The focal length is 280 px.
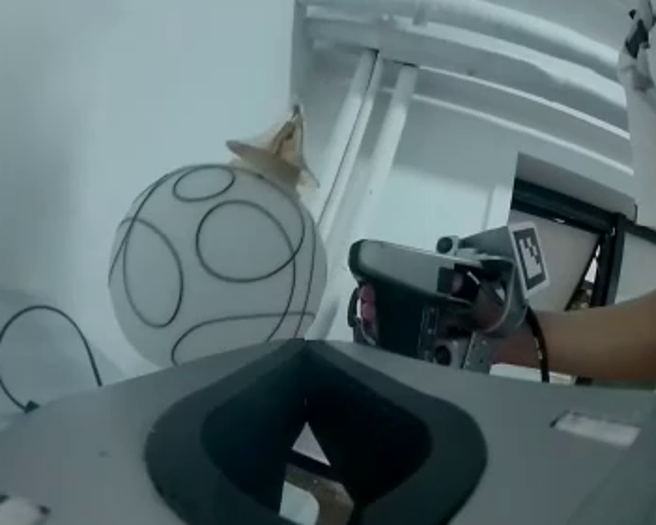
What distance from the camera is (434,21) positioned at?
834mm

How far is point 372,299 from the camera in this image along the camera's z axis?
0.787ft

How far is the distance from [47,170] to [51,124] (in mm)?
88

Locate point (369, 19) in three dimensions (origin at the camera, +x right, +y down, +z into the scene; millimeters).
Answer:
(233, -1113, 1006)

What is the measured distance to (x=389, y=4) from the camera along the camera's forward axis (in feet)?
2.669

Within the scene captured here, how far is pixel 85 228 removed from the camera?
475mm

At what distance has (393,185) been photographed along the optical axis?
130.3 cm

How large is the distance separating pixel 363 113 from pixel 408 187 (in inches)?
16.27

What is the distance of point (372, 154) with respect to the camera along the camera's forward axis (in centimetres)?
115.1

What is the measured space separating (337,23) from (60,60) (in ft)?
3.992

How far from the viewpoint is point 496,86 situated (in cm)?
116.4

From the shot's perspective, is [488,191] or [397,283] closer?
[397,283]

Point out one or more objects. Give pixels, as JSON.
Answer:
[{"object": "globe", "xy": [215, 262]}]

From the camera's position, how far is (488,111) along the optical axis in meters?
1.288

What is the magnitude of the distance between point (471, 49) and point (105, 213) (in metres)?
1.483

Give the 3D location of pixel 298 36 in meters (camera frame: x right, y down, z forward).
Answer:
(-0.114, -1.030, 1.018)

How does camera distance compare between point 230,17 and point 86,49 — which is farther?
point 230,17

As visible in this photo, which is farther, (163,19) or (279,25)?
(279,25)
